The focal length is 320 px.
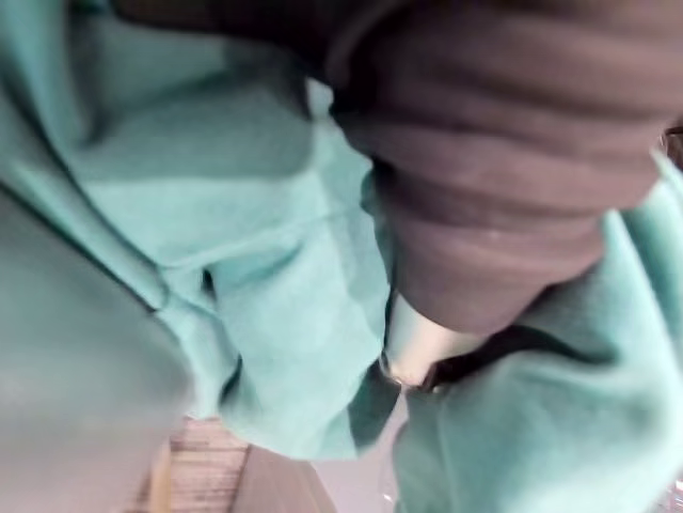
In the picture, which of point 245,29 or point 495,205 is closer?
point 495,205

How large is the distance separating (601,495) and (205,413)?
111 mm

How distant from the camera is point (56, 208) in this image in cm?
7.2

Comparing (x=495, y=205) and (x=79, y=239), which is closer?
(x=495, y=205)

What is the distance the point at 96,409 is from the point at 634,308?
117mm

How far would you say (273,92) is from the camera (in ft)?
0.233

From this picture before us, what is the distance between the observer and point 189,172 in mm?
72

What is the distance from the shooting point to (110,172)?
0.239 ft

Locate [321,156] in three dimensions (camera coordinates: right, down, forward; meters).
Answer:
(-0.006, -0.024, 0.071)

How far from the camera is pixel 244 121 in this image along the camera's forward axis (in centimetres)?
7.1

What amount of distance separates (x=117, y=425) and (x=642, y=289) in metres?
0.119

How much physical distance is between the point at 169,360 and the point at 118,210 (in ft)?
0.143

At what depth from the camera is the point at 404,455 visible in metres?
0.086

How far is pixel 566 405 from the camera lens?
0.066m

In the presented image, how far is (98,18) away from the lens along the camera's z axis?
66 millimetres

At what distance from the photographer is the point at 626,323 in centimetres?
6.2

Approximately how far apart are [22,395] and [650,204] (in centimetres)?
12.8

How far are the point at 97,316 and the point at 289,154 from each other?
0.061 m

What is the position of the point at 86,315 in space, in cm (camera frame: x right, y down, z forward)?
(-6.3, 1.2, 7.7)

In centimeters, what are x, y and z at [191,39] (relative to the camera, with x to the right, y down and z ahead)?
(-3.4, -4.9, 6.9)

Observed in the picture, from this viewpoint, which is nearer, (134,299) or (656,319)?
(656,319)
